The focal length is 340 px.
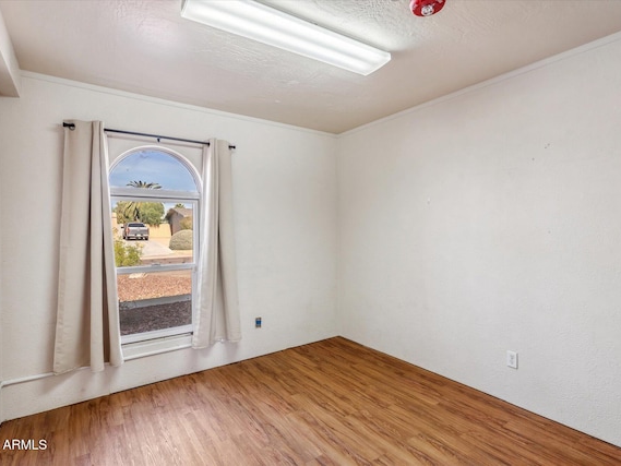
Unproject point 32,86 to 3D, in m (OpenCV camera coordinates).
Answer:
(-2.07, -1.09, 2.55)

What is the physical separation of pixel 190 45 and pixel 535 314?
9.92 ft

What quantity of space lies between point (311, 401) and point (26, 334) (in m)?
2.21

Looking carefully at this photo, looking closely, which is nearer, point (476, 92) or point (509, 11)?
point (509, 11)

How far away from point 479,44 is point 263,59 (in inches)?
56.3

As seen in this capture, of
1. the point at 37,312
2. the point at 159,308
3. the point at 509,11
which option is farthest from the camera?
the point at 159,308

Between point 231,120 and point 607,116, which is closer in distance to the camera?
point 607,116

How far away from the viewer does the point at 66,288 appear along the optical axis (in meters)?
2.58

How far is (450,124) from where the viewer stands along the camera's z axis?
9.77ft

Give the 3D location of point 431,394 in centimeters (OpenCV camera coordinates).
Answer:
(100, 133, 274)

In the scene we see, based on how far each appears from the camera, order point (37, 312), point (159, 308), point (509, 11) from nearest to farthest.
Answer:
1. point (509, 11)
2. point (37, 312)
3. point (159, 308)

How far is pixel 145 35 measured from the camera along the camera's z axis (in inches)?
81.1

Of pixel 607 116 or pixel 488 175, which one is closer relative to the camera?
pixel 607 116

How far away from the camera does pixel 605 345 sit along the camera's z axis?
2.09m

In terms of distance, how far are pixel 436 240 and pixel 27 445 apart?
11.1 ft

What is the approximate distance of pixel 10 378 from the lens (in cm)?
248

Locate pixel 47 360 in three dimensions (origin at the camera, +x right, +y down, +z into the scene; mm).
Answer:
(-2004, 974, 2601)

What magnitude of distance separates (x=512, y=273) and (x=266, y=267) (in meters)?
2.35

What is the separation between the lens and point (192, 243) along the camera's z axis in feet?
11.1

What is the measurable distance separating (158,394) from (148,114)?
2.43 m

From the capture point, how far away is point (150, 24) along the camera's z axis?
195cm

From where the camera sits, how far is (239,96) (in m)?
3.01

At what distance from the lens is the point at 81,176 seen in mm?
2621
